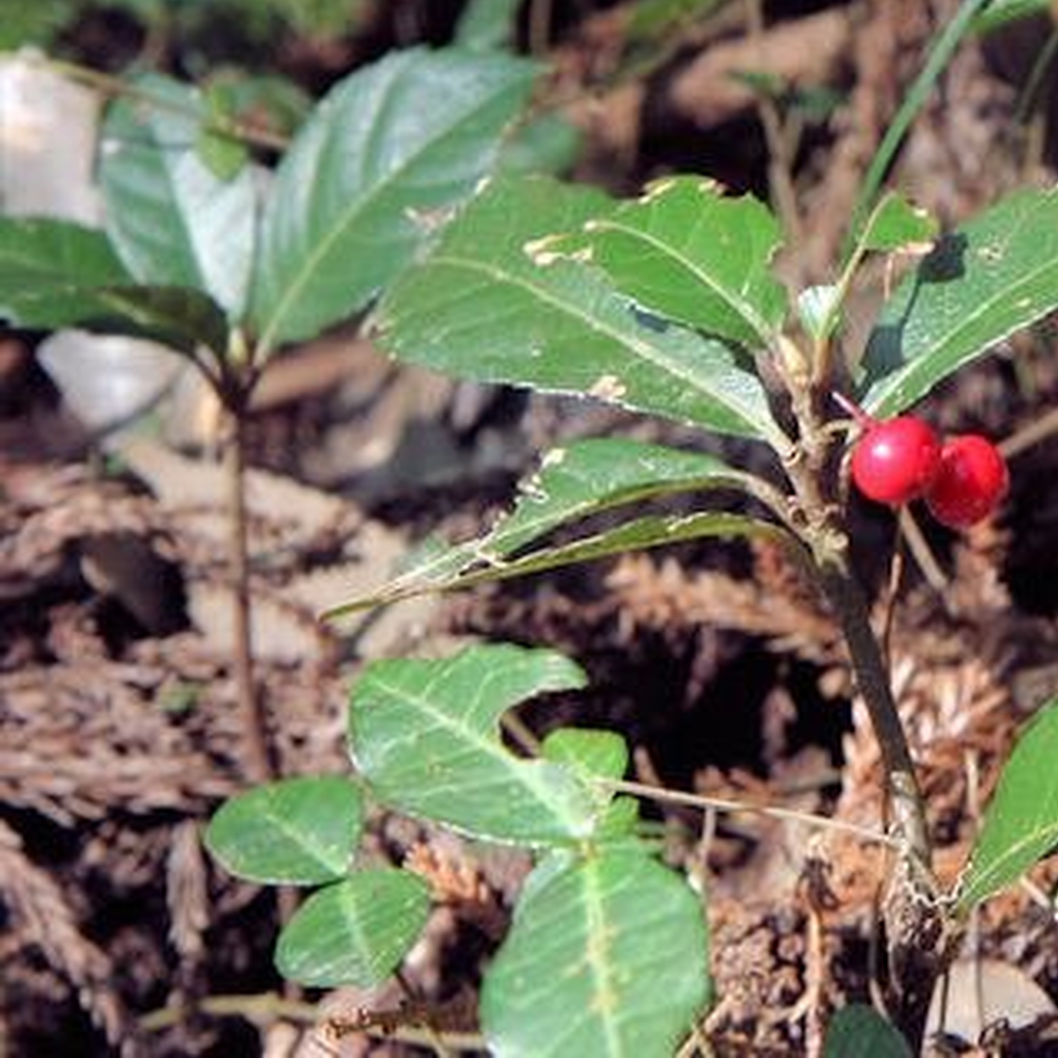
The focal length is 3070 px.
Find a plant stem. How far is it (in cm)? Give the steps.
Position in the image: (906, 810)
Opposite edges: (840, 550), (919, 1036)
Size in pixels = sqrt((919 - 840)**2 + (1036 - 550)**2) = 492 px
True size ~ 4.7 cm
Distance = focal length * true size / size in pixels = 3070 * 4.7 / 492 = 29.3 cm
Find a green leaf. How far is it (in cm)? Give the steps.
Position in the image: (590, 550)
Opposite edges: (327, 613), (780, 527)
Size in pixels = sqrt((780 - 327)**2 + (613 - 527)**2) = 461 px
True size ~ 4.1 cm
Distance = focal length * true size / size in pixels = 3070 * 4.1 / 461 = 27.3 cm
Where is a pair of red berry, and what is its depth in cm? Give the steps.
Position in the image: (929, 470)
Opposite edges: (856, 447), (1006, 490)
Size in pixels = sqrt((1006 - 856)**2 + (490 - 447)**2) = 156 px
True size ~ 1.4 cm
Distance = focal length * true size / size in pixels = 3070 * 1.4 / 156 = 27.6 cm
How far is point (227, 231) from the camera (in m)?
0.385
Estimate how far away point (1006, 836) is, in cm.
28.1
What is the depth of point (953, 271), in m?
0.299
